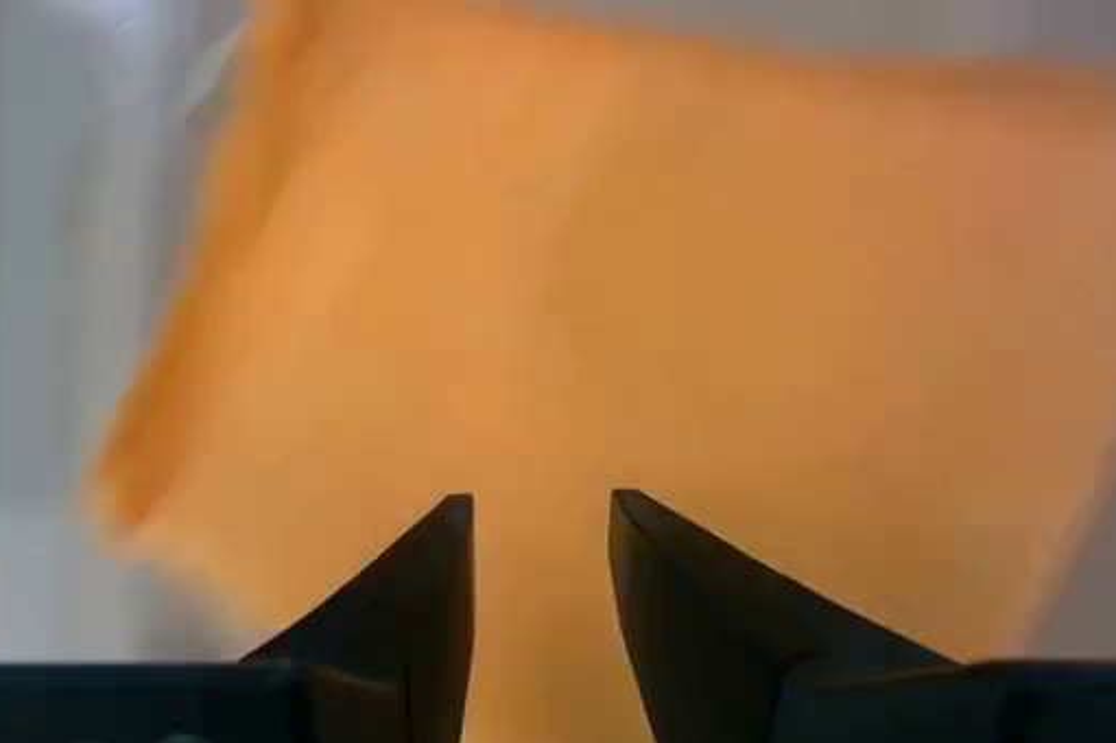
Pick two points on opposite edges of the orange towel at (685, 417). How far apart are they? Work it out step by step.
True size ≈ 22.7 cm
Endpoints: (154, 358), (1113, 466)
Apparent size = √((1113 - 154)² + (466 - 358)²) = 965 px
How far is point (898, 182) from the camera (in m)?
0.12
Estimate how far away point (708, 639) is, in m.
0.07
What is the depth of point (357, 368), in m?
0.18
